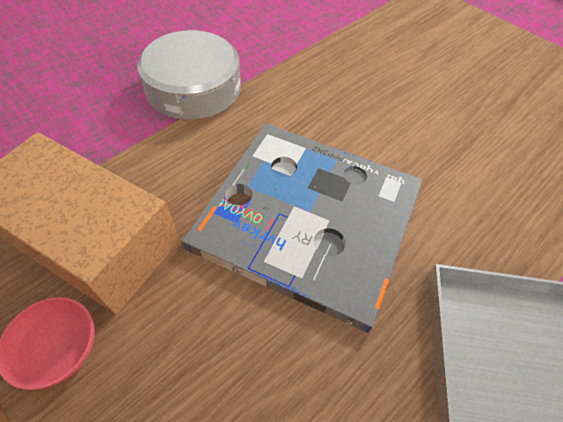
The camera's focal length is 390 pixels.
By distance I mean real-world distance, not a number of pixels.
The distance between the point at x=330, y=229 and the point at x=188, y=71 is 17.4 cm.
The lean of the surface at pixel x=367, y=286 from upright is 90°.
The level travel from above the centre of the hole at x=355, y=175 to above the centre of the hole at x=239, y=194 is 8.8 cm.
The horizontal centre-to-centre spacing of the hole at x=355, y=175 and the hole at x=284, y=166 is 5.4 cm.
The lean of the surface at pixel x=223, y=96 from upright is 0°.
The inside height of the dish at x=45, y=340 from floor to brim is 1.0 cm.
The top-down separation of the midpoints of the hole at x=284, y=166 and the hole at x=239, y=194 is 4.2 cm.
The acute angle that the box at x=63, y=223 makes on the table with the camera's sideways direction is 30°.
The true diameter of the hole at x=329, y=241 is 2.1 cm.
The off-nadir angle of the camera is 34°.
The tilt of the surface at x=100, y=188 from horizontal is 0°.
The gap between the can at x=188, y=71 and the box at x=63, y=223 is 8.9 cm.
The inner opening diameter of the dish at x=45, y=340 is 4.7 cm.
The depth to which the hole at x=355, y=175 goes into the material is 0.3 cm.
